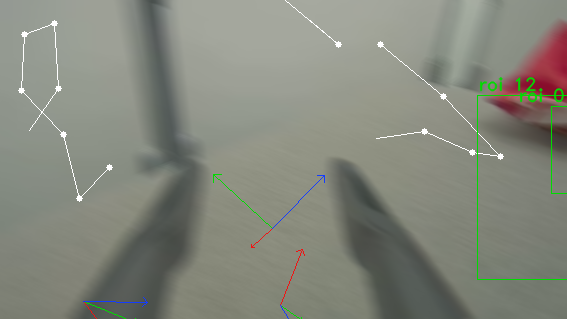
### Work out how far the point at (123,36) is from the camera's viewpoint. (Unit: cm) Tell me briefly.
46.6 centimetres from the camera.

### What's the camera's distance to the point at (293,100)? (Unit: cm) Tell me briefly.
It's about 77.6 centimetres away.

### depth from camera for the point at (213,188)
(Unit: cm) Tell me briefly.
The camera is 27.0 centimetres from the point at (213,188).

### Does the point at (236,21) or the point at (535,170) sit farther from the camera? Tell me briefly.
The point at (236,21), I'd say.

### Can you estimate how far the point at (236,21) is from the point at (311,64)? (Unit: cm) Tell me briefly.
roughly 24.0 centimetres

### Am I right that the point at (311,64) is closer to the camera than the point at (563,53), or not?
no

